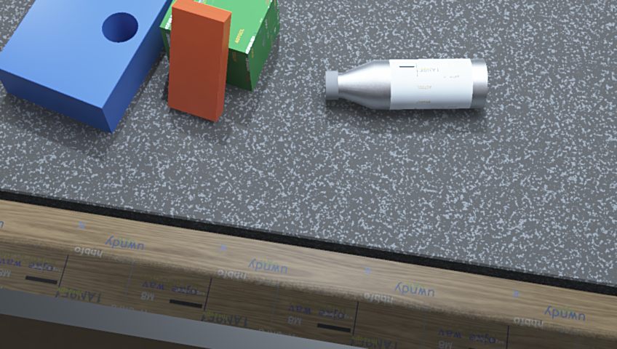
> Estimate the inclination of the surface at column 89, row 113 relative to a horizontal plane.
90°
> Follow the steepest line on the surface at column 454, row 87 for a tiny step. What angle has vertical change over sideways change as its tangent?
40°
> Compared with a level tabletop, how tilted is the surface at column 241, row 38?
0°
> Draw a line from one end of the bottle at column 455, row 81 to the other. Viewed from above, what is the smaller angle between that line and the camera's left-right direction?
1°
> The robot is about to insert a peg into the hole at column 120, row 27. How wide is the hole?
38 mm
